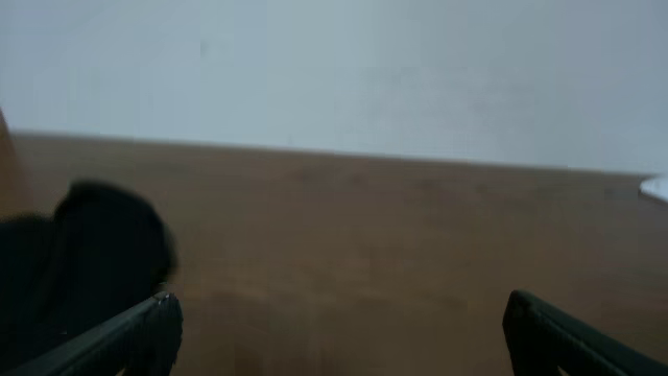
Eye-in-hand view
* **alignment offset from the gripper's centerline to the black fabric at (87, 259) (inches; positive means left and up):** (+8.2, -4.1)
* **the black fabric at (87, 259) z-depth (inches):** 11.1
